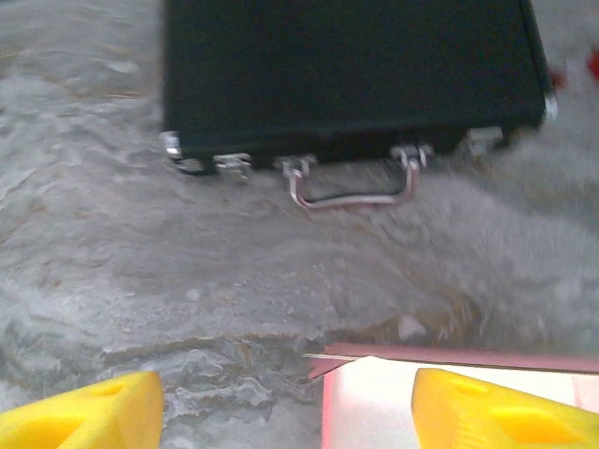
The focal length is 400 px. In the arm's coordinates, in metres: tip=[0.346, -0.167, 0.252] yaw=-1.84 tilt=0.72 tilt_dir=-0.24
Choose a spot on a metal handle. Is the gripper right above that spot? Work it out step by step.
Metal handle: pixel (413, 157)
Spot straight below the gripper: (293, 366)
Offset right in the image ≈ 0.098 m
Offset up in the image ≈ 0.162 m
Image right, in the arm's axes = (cos(yaw), sin(yaw)) = (cos(-1.84), sin(-1.84)) = (-0.266, -0.964)
Image up, in the arm's axes = (-sin(yaw), cos(yaw)) = (0.964, -0.266)
Move = offset right * image right + offset up * image up = 0.098 * (-0.266, -0.964) + 0.162 * (0.964, -0.266) = (0.130, -0.138) m
Target = tip + move = (0.346, -0.167) + (0.130, -0.138) = (0.476, -0.305) m
Distance to move = sqrt(0.130^2 + (-0.138)^2) = 0.190 m
Lined up (within 0.02 m)? 0.190 >= 0.02, so no
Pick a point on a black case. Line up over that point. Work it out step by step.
Black case: pixel (334, 80)
Spot straight below the gripper: (293, 366)
Offset right in the image ≈ 0.033 m
Offset up in the image ≈ 0.207 m
Image right, in the arm's axes = (cos(yaw), sin(yaw)) = (cos(-1.84), sin(-1.84)) = (-0.266, -0.964)
Image up, in the arm's axes = (-sin(yaw), cos(yaw)) = (0.964, -0.266)
Move = offset right * image right + offset up * image up = 0.033 * (-0.266, -0.964) + 0.207 * (0.964, -0.266) = (0.191, -0.087) m
Target = tip + move = (0.346, -0.167) + (0.191, -0.087) = (0.537, -0.254) m
Distance to move = sqrt(0.191^2 + (-0.087)^2) = 0.210 m
Already lined up (within 0.02 m)? 0.210 >= 0.02, so no
